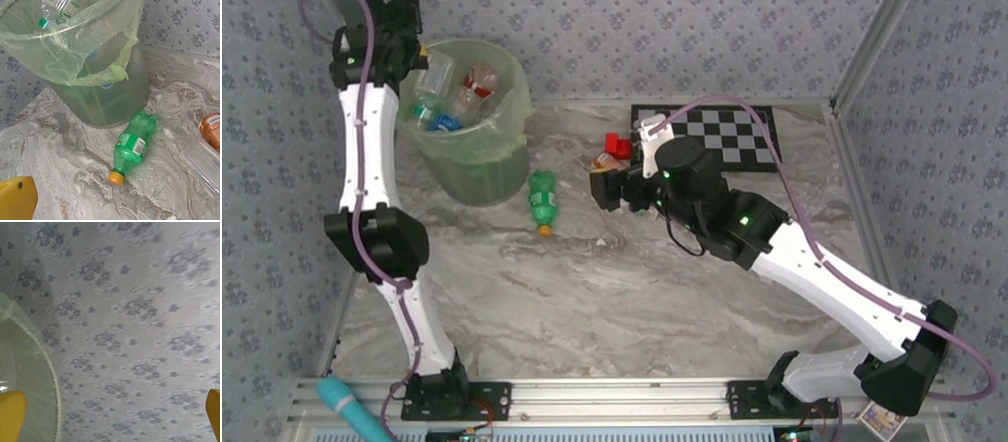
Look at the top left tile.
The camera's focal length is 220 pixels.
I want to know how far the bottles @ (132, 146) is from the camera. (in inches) 16.7 in
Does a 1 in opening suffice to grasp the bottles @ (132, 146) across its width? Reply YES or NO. NO
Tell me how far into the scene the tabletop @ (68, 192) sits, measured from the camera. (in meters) 0.453 m
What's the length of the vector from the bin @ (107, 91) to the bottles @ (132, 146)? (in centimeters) 11.8 cm
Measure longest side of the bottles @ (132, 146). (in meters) 0.160 m
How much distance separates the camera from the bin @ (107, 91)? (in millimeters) 433 mm
